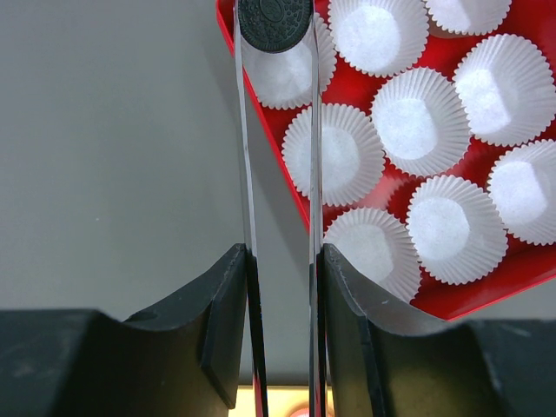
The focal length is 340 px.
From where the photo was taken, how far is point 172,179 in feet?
0.903

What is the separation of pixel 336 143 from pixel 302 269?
10.3cm

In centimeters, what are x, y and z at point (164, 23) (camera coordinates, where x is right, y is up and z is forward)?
(-9.6, 15.2, 27.5)

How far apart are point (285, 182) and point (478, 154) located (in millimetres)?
153

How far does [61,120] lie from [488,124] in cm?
34.6

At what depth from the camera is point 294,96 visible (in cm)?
25.5

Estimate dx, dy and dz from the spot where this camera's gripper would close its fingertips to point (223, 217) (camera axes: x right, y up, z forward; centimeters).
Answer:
(-4.8, 1.2, 12.5)

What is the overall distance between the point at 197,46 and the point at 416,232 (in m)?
0.230

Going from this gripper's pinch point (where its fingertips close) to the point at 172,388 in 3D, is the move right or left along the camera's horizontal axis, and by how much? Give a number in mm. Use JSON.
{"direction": "left", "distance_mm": 20}

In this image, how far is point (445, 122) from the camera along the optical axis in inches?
9.93

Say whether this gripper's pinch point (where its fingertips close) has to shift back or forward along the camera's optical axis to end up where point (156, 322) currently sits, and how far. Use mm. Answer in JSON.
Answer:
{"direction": "back", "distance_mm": 83}

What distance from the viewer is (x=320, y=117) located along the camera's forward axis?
0.830 ft

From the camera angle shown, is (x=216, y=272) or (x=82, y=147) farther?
(x=82, y=147)

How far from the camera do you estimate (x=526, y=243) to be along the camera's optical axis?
0.830 ft

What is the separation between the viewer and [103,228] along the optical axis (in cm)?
27.8

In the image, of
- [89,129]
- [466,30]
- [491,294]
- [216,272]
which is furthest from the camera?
[89,129]

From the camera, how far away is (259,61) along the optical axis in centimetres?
25.5

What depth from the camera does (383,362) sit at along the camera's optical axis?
55mm

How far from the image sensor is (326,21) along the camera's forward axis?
0.248 metres

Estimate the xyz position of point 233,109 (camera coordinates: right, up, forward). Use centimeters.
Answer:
(-4.0, 8.0, 27.3)

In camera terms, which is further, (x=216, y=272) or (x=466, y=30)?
(x=466, y=30)

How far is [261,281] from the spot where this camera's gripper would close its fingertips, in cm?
13.1

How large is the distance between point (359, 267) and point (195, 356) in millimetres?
217

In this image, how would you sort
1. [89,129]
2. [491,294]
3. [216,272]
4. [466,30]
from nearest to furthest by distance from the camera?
[216,272] < [491,294] < [466,30] < [89,129]

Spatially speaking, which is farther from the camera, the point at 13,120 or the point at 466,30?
the point at 13,120

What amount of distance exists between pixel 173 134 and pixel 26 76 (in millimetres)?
134

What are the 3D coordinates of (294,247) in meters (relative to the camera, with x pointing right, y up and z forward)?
(0.009, -0.030, 0.272)
